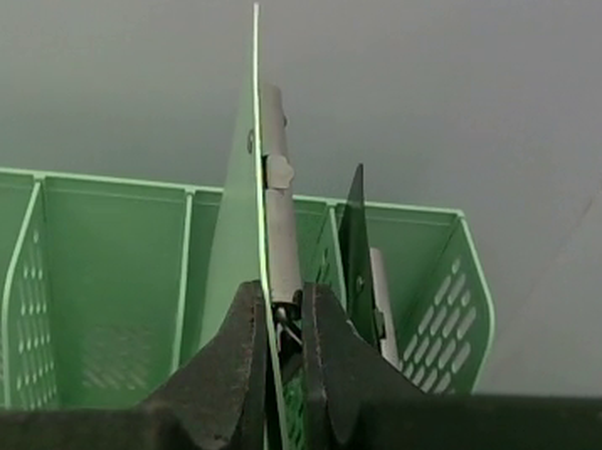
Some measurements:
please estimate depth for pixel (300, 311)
It's 13.0cm away.
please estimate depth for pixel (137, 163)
It's 39.8cm away.
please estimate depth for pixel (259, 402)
It's 9.4cm away.
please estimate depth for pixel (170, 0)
It's 32.8cm away.
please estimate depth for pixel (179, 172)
It's 40.6cm away.
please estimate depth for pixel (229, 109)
It's 37.8cm away.
